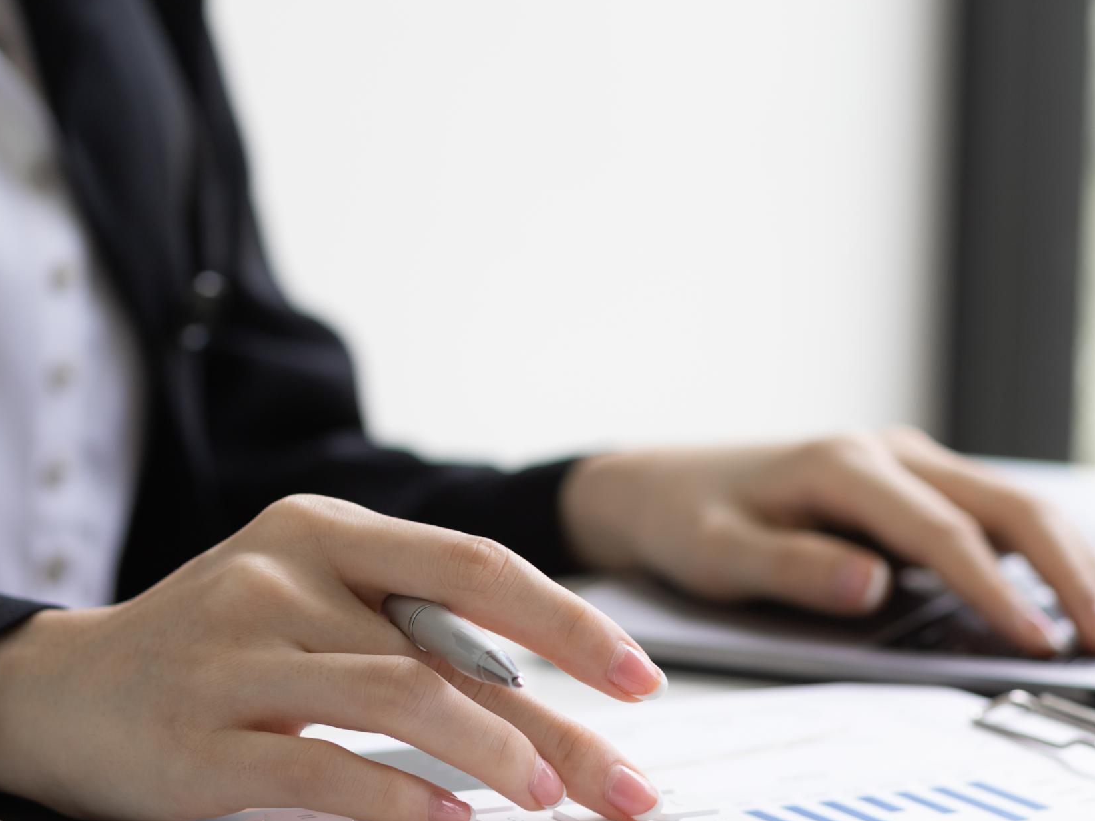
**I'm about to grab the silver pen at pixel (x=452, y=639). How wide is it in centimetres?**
0.9

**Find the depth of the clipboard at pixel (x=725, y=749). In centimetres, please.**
71.3

